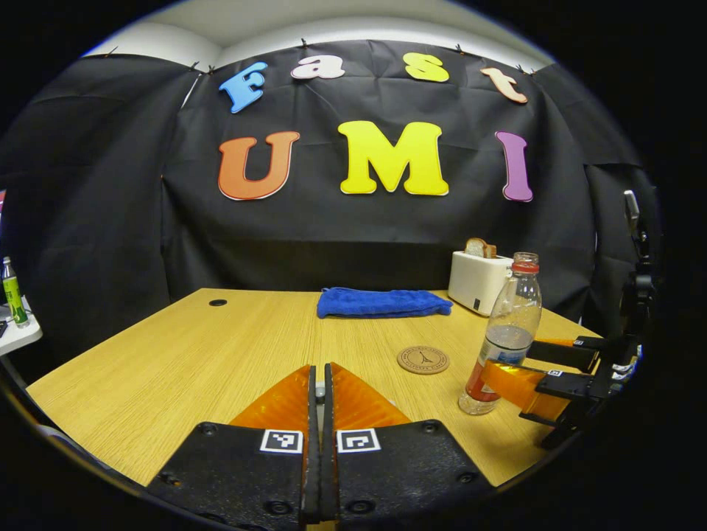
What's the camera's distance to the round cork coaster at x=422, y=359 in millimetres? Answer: 347 millimetres.
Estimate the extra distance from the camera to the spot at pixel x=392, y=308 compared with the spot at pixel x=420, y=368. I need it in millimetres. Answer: 224 millimetres.
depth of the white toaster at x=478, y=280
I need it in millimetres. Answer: 529 millimetres.
